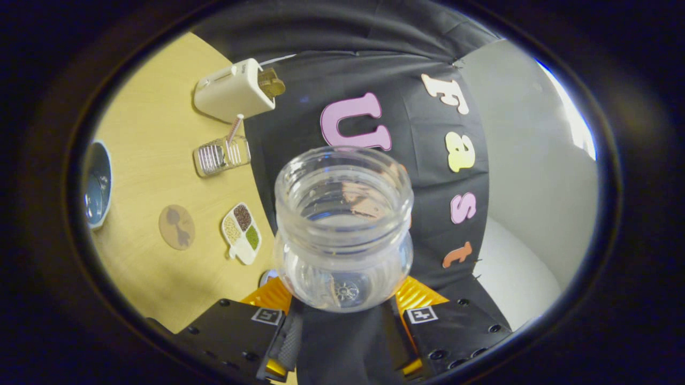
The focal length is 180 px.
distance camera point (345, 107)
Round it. 72 cm
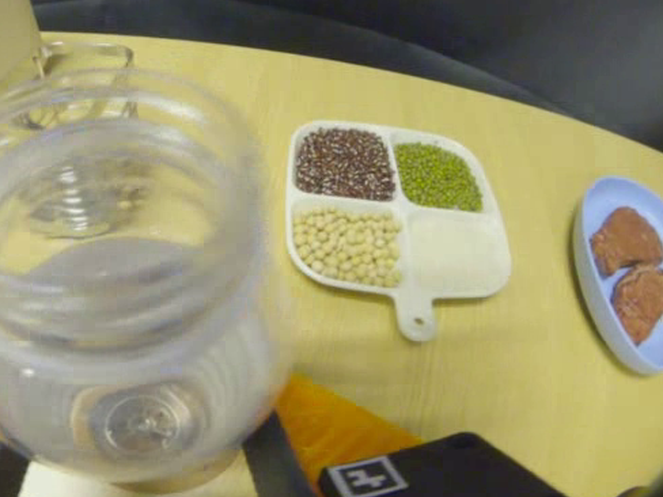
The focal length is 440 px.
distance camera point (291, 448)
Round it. 10 cm
